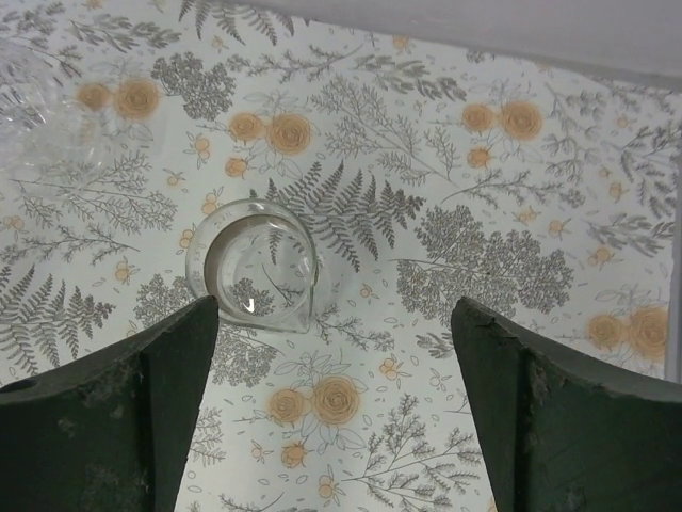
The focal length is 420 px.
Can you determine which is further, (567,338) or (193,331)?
(567,338)

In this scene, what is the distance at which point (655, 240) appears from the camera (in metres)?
0.372

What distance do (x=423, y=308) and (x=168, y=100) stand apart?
0.301m

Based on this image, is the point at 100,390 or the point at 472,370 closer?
the point at 100,390

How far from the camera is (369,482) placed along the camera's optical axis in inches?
13.29

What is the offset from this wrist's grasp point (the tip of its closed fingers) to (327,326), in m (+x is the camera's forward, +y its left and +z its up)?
(0.207, 0.008, -0.041)

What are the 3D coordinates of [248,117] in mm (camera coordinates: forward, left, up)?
(385, 84, 129)

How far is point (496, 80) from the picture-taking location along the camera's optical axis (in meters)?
0.393

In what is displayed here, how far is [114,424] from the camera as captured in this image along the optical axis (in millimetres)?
81

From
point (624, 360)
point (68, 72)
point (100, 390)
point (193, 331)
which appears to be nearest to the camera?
point (100, 390)

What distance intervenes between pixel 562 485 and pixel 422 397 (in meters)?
0.281

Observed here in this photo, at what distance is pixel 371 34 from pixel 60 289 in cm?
36.7

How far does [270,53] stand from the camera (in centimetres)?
39.5

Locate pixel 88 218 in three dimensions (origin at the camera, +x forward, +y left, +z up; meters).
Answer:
(0.369, 0.223, 0.035)

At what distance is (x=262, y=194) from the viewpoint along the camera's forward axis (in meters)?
0.374

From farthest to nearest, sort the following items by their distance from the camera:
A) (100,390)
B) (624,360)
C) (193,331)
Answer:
(624,360)
(193,331)
(100,390)

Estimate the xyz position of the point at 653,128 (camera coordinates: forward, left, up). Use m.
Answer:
(0.388, -0.296, 0.121)

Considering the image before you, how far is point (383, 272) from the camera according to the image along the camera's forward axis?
1.194ft

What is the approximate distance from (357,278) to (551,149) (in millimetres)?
217

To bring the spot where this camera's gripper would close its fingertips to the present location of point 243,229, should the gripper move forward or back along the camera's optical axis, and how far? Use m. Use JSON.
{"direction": "forward", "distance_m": 0.115}

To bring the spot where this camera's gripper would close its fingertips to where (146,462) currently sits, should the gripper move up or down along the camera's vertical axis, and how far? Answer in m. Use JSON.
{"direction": "down", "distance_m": 0.029}

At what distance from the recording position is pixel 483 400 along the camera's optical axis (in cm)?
11.8

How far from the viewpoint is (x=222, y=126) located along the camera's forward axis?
0.383m

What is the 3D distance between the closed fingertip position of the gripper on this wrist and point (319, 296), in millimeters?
212

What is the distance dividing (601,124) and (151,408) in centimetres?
44.1

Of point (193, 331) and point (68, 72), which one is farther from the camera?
point (68, 72)

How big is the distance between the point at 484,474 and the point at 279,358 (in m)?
0.193
